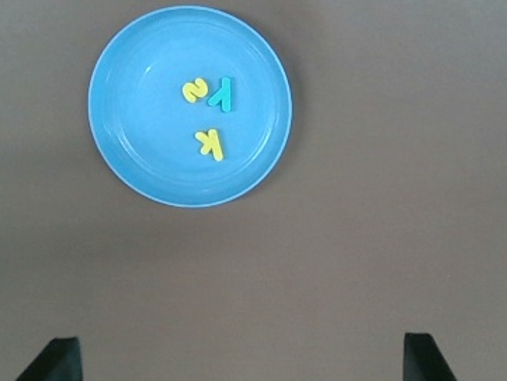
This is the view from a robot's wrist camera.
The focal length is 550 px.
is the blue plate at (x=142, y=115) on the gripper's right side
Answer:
Nope
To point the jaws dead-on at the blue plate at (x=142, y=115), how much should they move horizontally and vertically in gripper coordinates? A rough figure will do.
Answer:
It's 5 in left and 2 in up in the gripper's frame.
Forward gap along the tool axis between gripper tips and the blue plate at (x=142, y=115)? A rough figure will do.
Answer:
15 in in the pointing direction.
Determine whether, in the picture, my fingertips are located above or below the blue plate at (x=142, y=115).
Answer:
The fingertips appear below the blue plate at (x=142, y=115) in the picture.
